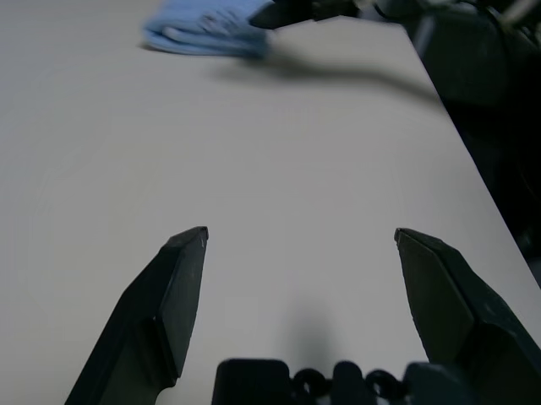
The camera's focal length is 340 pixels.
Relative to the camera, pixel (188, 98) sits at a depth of 35.4 centimeters.
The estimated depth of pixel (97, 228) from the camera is 21.0 centimeters.
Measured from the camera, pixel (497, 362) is 7.4 centimeters away.
